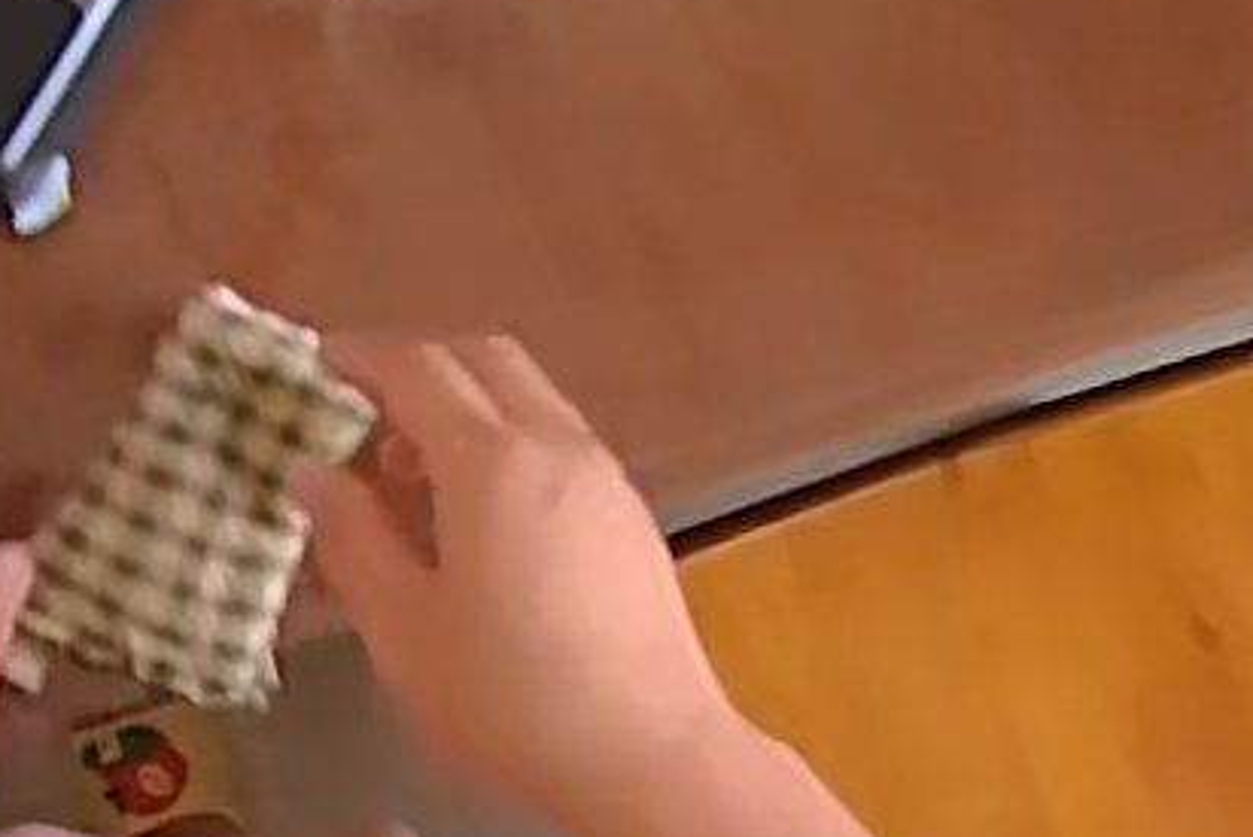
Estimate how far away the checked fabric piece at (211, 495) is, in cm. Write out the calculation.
Edges: (268, 309), (130, 681)
Actual size: about 11.3 cm
Apparent size = sqrt((268 - 130)^2 + (681 - 309)^2) = 397 px
Focal length: about 1950 px
Distance from the camera = focal length * actual size / apparent size = 1950 * 11.3 / 397 = 55.5 cm
